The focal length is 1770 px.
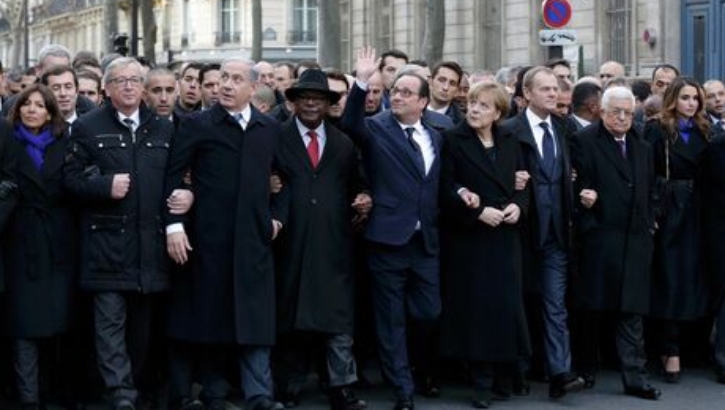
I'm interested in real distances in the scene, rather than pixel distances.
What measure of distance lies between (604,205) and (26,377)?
417cm

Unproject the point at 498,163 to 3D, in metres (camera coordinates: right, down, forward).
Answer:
(0.90, -0.28, 11.73)

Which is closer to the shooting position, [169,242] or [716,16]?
[169,242]

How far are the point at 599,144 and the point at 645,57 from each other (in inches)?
742

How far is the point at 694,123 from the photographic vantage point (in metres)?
13.2

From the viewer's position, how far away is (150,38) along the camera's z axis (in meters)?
41.2

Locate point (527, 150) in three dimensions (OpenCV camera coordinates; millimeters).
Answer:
(1121, -370, 12062)

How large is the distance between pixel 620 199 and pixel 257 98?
121 inches

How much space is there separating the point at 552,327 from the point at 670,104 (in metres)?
2.13

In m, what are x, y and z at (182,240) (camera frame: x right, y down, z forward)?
(-1.12, 0.22, 11.02)

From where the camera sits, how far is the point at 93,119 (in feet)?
36.4

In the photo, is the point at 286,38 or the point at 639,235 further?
the point at 286,38

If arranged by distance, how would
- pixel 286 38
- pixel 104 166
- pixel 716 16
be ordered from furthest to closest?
pixel 286 38 > pixel 716 16 > pixel 104 166

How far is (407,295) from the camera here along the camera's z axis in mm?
11821

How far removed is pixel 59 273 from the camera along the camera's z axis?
11.1 m

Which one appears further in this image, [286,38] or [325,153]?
[286,38]

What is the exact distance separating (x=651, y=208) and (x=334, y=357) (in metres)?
2.68

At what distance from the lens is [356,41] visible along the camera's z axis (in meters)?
44.6

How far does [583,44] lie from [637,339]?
2096 centimetres

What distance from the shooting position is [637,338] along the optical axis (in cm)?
1228

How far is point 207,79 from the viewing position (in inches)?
539

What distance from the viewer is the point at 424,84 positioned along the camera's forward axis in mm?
11796

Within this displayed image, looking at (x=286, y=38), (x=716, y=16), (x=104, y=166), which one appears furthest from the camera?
(x=286, y=38)
